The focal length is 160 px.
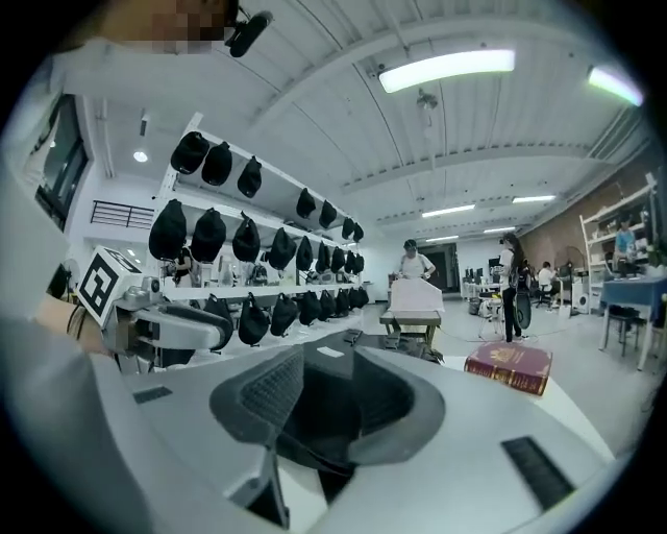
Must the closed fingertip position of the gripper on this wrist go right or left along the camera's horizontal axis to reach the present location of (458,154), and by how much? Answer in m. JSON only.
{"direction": "right", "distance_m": 1.976}

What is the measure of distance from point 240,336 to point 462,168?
12.363 ft

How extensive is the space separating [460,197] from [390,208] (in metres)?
1.79

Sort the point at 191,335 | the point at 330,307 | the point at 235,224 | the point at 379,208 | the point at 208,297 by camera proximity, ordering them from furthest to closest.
the point at 379,208 > the point at 330,307 > the point at 235,224 > the point at 208,297 > the point at 191,335

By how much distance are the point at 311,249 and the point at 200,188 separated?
3.619 ft

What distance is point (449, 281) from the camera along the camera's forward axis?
4.84m

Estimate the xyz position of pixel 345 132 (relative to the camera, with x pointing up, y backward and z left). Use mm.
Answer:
(1769, -1669, -183)

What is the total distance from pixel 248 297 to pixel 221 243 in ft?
1.03

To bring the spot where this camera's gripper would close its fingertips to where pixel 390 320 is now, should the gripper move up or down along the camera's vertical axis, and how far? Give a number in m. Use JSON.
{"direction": "down", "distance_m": 0.487}

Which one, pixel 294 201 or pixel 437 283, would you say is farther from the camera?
pixel 437 283

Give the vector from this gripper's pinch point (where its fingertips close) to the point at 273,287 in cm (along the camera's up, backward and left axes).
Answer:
(-6.3, -83.7, 35.4)

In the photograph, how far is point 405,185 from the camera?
9.129 ft

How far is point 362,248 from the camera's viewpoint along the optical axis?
532.2cm

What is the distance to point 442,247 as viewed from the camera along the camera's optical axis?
5.02 meters

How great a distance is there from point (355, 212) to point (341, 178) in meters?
1.44

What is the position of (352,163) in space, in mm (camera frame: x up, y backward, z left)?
(1705, -2250, -345)

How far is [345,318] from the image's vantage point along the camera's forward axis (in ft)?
5.86

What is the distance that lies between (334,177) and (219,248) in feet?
8.44

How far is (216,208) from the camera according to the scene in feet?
2.16

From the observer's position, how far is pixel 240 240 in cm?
73.3

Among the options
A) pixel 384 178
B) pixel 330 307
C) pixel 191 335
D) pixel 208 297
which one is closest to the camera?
pixel 191 335

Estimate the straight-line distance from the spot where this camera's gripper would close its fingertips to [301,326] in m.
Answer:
1.28

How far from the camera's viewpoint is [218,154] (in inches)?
23.51

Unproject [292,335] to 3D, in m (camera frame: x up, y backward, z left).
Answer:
(-0.492, -1.092, 0.289)

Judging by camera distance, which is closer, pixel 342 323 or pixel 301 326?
pixel 301 326

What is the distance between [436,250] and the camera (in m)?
5.14

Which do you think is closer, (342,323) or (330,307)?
(330,307)
